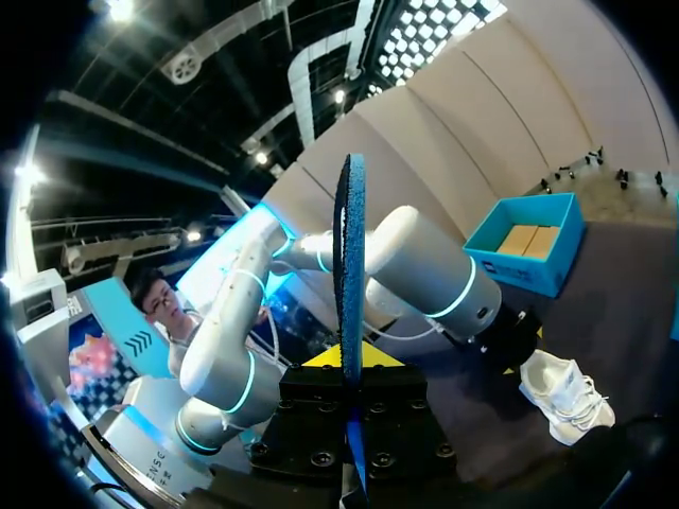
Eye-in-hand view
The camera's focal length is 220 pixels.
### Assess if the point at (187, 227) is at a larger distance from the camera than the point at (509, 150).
Yes

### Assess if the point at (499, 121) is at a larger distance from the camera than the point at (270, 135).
No

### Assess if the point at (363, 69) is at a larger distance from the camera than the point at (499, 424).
Yes

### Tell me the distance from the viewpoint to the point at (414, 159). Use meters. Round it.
1.7 m

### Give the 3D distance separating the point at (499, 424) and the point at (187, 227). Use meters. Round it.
6.9 m

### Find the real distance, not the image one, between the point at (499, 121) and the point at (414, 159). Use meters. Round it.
1.2 m

